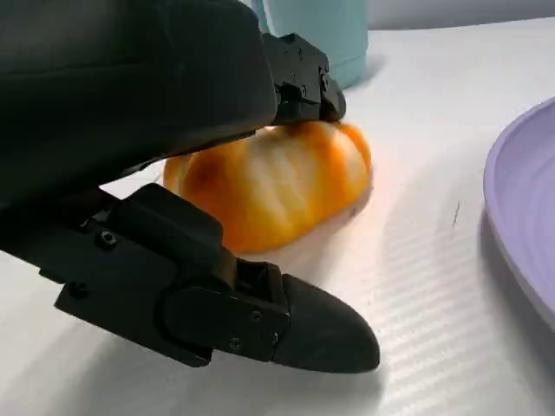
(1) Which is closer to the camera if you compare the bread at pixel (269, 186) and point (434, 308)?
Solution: Looks like point (434, 308).
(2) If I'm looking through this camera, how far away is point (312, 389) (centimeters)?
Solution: Roughly 9.6 cm.
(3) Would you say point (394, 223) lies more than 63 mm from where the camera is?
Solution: yep
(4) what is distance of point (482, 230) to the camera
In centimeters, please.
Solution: Estimated at 12.6 cm.
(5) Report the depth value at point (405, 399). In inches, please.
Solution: 3.5 in from the camera.
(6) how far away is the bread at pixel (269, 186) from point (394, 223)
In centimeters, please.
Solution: Around 5.4 cm.
